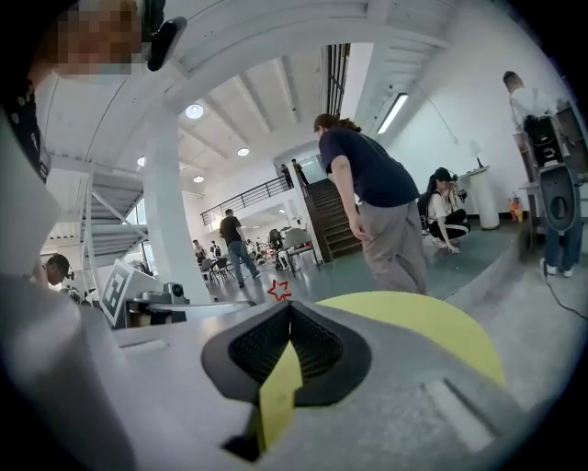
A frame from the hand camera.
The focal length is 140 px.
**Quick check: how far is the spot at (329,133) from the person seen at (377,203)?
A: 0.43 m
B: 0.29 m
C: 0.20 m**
A

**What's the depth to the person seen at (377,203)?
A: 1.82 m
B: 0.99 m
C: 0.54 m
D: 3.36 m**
C

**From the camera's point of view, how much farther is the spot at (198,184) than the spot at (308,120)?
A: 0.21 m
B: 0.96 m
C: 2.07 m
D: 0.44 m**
B

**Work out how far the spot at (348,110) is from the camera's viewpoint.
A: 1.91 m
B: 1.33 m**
A

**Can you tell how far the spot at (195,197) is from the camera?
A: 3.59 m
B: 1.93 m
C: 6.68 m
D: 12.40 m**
C

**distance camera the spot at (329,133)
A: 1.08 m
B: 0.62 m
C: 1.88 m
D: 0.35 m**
B

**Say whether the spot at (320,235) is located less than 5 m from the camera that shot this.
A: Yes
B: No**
A

